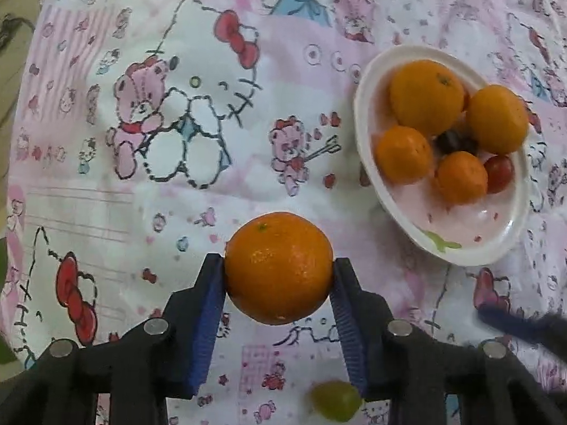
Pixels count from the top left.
If the photo is trimmed a little at a time from the bottom, which of the green grape seen at [334, 399] or the orange seen at [278, 260] gets cut off first?
Options: the green grape | the orange
Answer: the green grape
In a depth map where nearer surfaces are rendered brighter, which of the green grape seen at [334, 399] or the orange seen at [278, 260] would appear brighter?
Options: the orange | the green grape
Answer: the orange
To make the green grape seen at [334, 399] as far from the camera as the orange seen at [278, 260], which way would the green grape seen at [334, 399] need to move, away from the camera or toward the camera?
Options: toward the camera | away from the camera
Answer: toward the camera
If a horizontal line swept down the image from its top edge, which would it touch first, the green grape seen at [334, 399] or the orange seen at [278, 260]?
Options: the orange | the green grape
Answer: the orange
